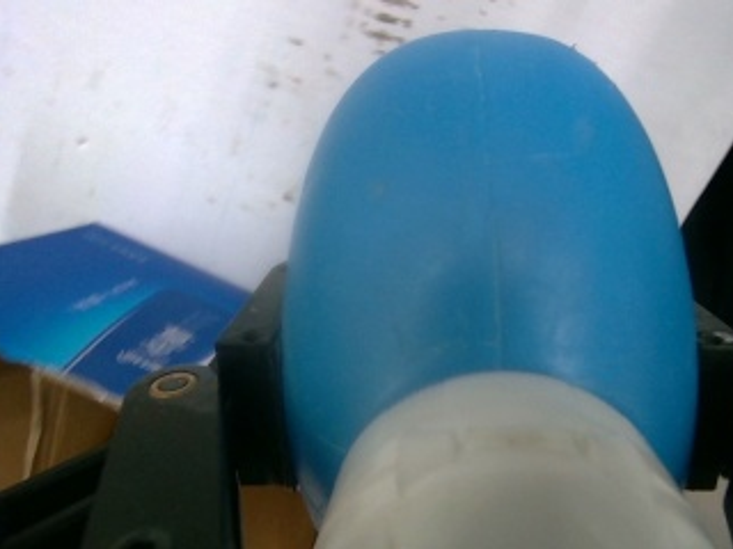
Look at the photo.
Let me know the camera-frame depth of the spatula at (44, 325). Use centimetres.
Not in the image
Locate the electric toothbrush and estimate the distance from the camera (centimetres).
Not in this picture
